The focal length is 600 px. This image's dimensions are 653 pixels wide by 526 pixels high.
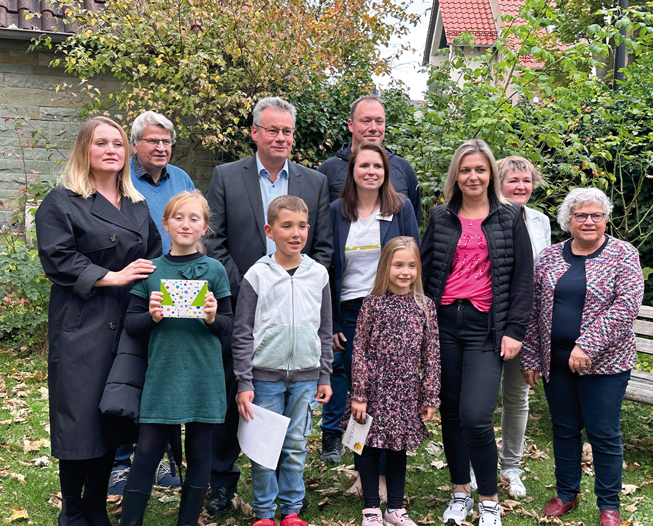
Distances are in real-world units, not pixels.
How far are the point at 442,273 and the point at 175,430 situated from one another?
181 cm

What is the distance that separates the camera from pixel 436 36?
87.2ft

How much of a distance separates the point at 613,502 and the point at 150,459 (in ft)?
9.09

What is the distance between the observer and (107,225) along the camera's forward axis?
3191mm

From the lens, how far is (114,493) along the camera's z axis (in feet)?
13.1

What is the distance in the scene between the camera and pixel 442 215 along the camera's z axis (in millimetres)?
3828

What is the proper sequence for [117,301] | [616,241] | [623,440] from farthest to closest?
[623,440] > [616,241] > [117,301]

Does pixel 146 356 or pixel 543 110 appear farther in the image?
pixel 543 110

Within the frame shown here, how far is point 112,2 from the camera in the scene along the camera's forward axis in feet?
24.3

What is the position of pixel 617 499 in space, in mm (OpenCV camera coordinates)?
(1791, 1457, 3699)

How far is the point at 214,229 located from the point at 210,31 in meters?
4.80

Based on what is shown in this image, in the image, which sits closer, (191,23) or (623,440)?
(623,440)

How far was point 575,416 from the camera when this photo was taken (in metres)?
3.78

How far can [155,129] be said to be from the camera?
3924 millimetres

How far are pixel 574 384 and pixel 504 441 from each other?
2.83 ft

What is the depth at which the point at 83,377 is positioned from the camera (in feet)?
10.0

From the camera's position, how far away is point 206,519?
3.69 meters

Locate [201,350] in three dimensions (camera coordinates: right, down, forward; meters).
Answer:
(-0.65, 0.46, 3.16)

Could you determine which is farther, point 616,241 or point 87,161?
point 616,241

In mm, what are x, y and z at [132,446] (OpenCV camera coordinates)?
(-1337, 1264, 4148)

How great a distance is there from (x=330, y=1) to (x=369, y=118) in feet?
24.7

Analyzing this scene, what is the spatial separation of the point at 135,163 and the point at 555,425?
3.23 m

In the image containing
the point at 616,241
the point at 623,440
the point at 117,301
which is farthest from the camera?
the point at 623,440
